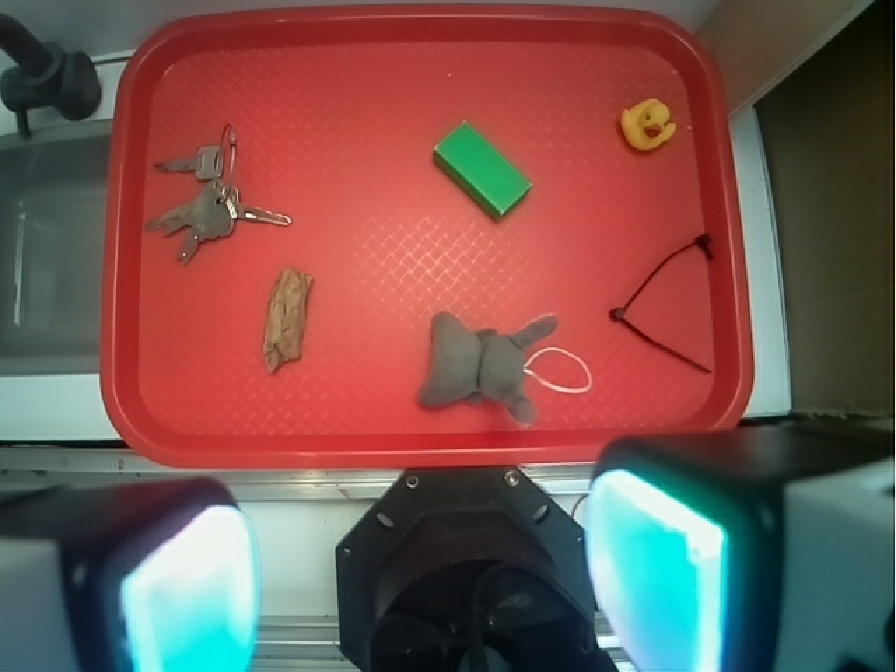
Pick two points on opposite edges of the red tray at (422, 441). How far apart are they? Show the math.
True size ≈ 42.0 cm
Edges: (107, 241), (741, 229)
Apparent size = sqrt((741 - 107)^2 + (241 - 229)^2) = 634 px
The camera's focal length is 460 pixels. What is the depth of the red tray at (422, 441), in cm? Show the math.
Depth = focal length * true size / apparent size = 460 * 42.0 / 634 = 30.5 cm
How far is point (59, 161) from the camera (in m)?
0.307
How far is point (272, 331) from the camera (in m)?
0.284
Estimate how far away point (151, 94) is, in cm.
30.5
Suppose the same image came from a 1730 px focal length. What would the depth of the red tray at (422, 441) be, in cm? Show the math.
Depth = focal length * true size / apparent size = 1730 * 42.0 / 634 = 114.6 cm
